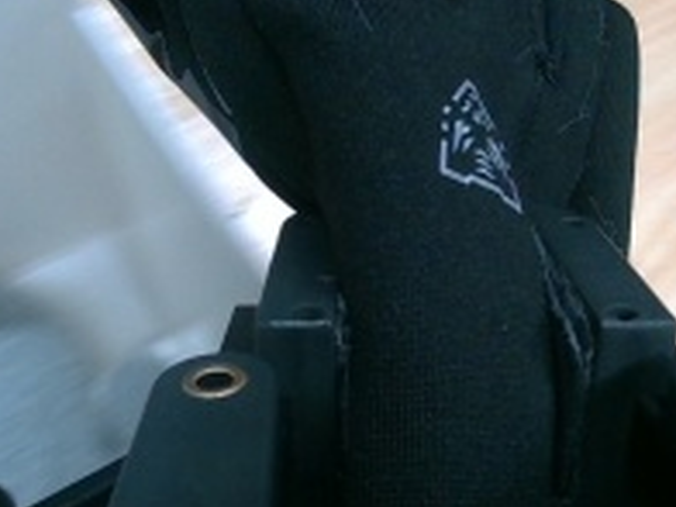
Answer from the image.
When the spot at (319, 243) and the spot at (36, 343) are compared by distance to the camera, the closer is the spot at (319, 243).
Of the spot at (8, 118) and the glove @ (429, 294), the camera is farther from the spot at (8, 118).
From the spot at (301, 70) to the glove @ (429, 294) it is 1.3 in.
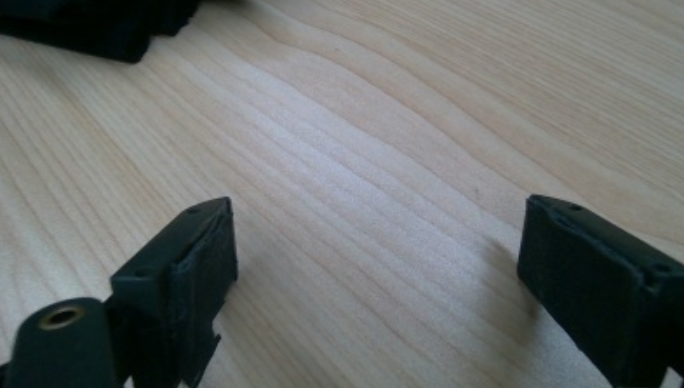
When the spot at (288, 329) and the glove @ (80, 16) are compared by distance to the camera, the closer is the spot at (288, 329).
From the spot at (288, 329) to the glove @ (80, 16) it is 5.5 in.
